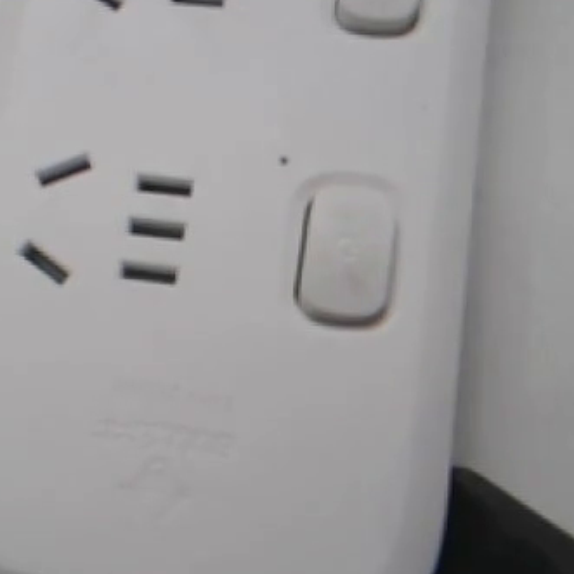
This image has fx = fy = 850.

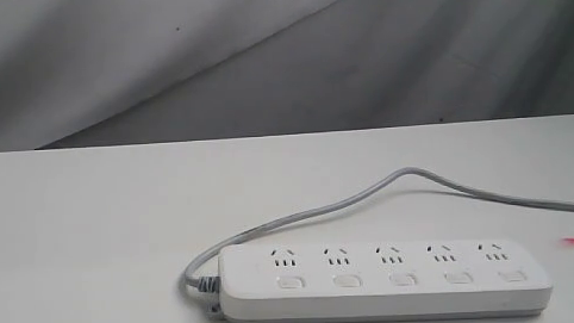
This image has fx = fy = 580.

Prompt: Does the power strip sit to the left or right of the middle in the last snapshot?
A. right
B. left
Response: A

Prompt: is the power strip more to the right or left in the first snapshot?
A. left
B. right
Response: A

